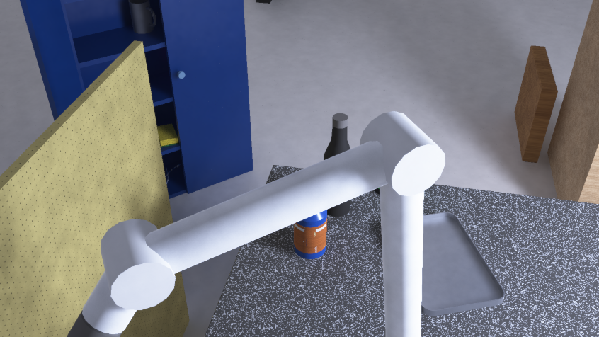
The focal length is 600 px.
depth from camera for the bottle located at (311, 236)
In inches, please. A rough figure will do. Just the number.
45
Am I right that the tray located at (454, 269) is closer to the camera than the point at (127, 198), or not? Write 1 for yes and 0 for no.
1
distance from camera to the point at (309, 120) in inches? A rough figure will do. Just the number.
112
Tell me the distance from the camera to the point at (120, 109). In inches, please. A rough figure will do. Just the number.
50
